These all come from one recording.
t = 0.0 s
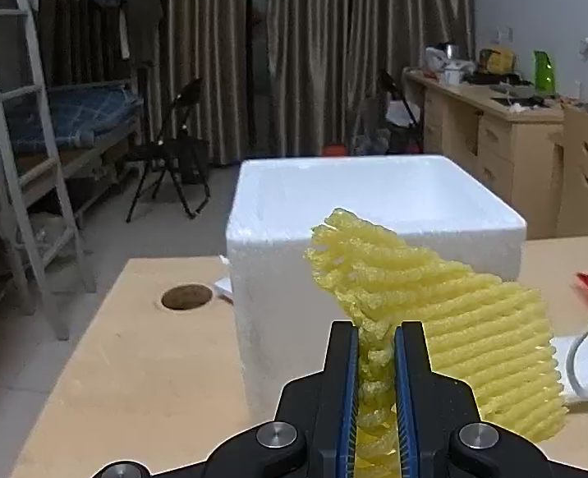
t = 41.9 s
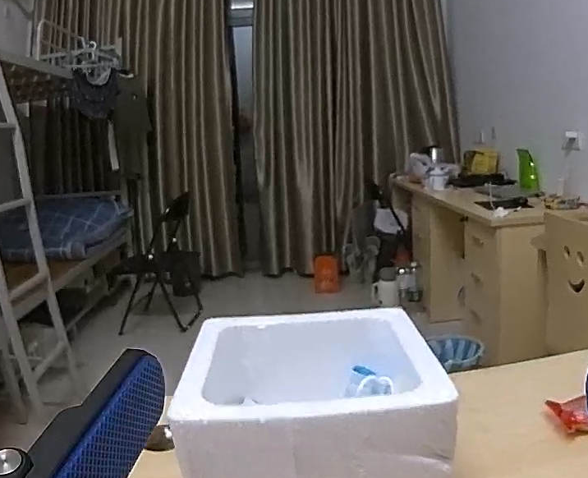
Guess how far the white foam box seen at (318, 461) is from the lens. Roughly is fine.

1 foot

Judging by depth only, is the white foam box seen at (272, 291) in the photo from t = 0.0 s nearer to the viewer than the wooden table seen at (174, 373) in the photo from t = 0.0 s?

yes

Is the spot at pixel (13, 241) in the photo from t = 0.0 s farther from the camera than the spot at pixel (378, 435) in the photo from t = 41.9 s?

yes

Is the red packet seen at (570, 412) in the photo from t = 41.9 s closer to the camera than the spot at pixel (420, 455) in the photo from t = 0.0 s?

no

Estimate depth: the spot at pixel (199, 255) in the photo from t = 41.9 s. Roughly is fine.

12 feet

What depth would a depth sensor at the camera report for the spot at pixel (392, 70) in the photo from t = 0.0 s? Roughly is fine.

12 feet

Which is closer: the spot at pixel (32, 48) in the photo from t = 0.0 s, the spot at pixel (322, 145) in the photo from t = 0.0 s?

the spot at pixel (32, 48) in the photo from t = 0.0 s

